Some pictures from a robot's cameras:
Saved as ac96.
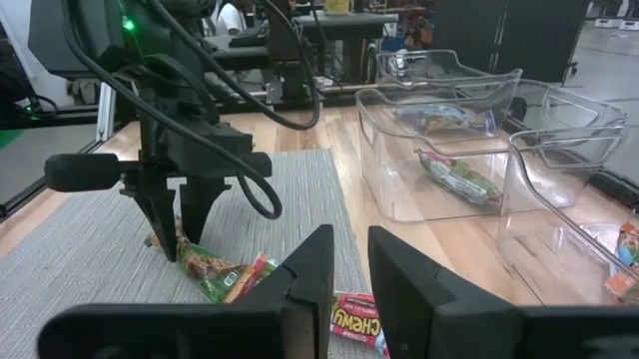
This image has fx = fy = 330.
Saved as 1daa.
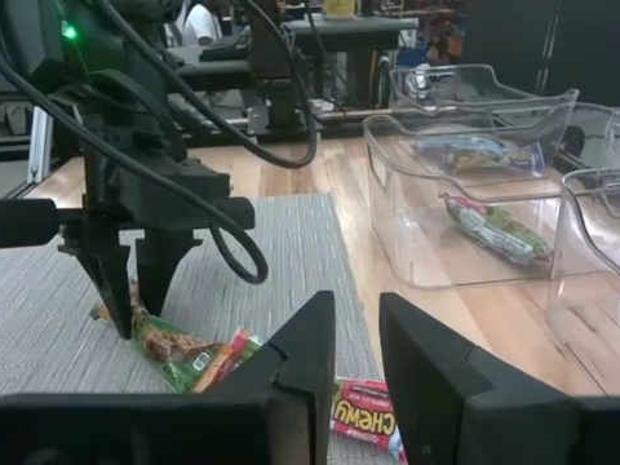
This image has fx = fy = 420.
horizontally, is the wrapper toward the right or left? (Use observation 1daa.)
Right.
